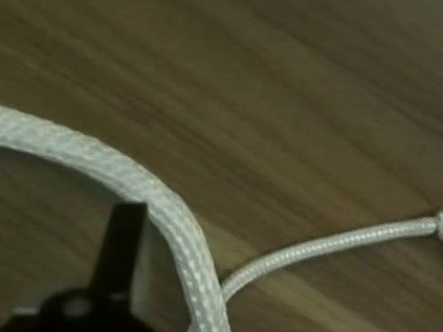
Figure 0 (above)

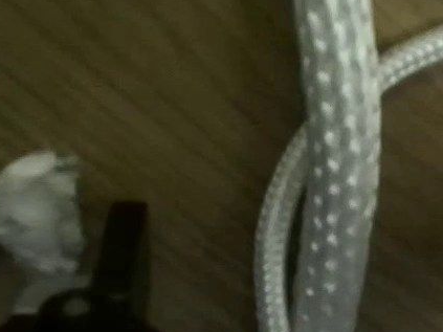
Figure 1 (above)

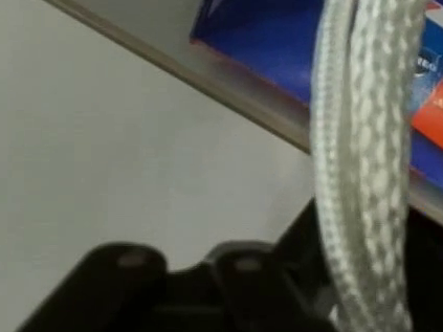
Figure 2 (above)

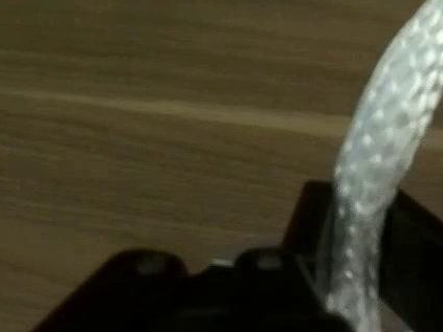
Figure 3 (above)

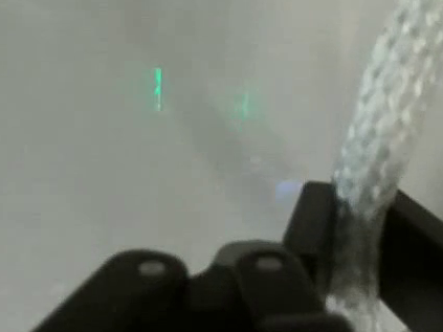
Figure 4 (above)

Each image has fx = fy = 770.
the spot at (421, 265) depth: 146 millimetres
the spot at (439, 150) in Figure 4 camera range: 305 millimetres
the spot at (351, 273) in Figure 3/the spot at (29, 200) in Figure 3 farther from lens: the spot at (29, 200) in Figure 3
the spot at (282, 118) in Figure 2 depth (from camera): 351 millimetres
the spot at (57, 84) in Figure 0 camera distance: 269 millimetres
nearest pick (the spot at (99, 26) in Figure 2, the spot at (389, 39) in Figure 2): the spot at (389, 39) in Figure 2
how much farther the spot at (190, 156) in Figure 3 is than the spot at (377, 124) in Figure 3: 311 millimetres
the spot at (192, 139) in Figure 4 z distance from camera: 312 millimetres
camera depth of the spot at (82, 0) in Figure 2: 367 millimetres
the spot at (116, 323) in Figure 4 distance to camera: 110 millimetres
